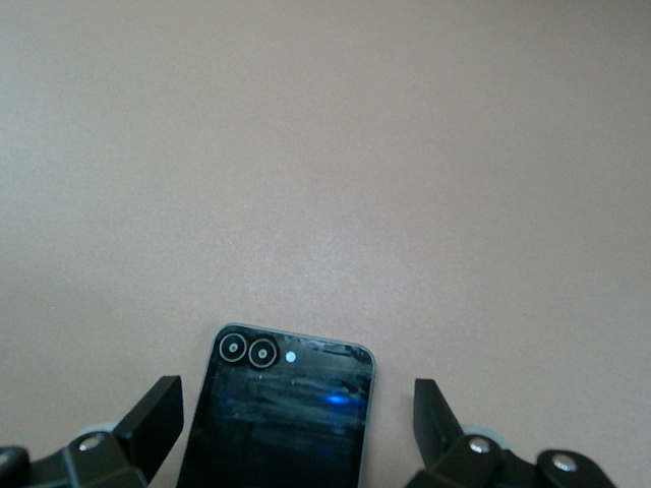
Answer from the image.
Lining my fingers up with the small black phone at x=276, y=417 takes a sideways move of 1.1 cm left.
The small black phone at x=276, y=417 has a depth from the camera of 16.5 cm.
